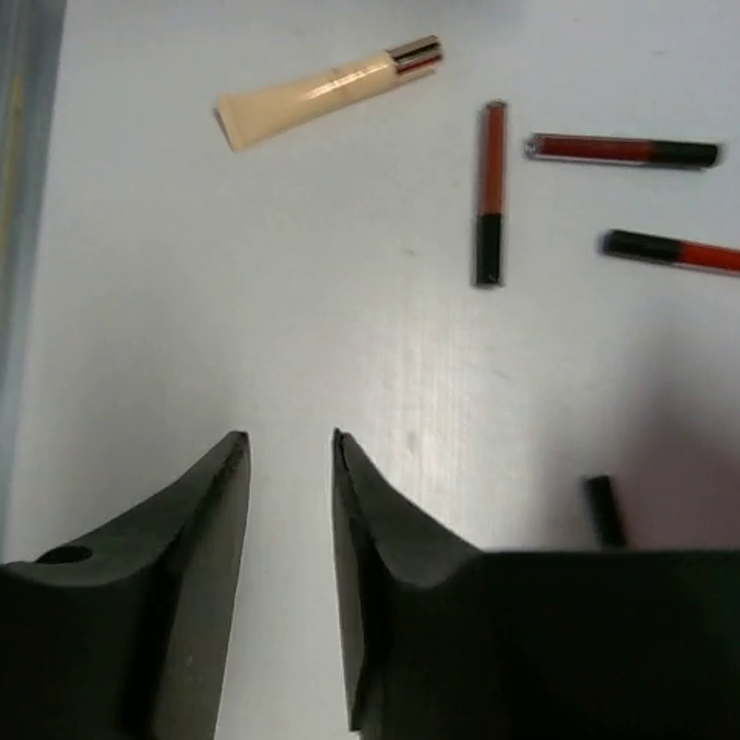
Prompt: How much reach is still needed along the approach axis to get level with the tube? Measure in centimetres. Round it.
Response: 26 cm or so.

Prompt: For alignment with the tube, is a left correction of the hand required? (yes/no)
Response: No.

